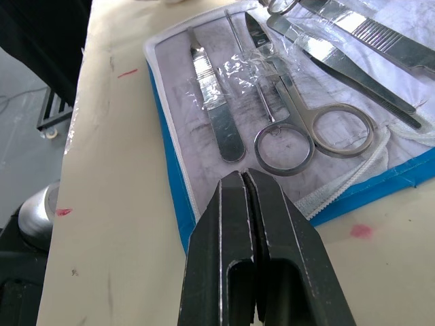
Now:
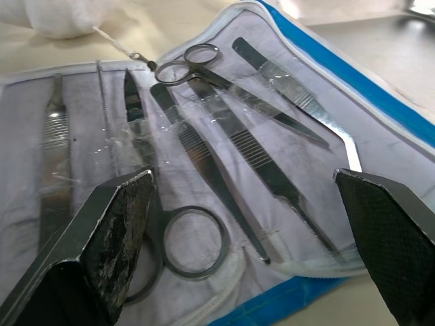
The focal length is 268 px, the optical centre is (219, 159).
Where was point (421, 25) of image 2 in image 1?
out of view
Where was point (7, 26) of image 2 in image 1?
[136, 5]
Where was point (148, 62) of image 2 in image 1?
out of view
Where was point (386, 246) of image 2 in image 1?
on the gripper
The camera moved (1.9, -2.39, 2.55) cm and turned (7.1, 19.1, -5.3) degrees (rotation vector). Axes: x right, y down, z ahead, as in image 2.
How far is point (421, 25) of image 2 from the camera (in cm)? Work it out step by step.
Match in image 1: out of view, so can't triangulate
Depth by eye ≈ 24.0 cm
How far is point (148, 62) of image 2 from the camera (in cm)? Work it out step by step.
Match in image 1: out of view, so can't triangulate
Depth by eye ≈ 15.8 cm
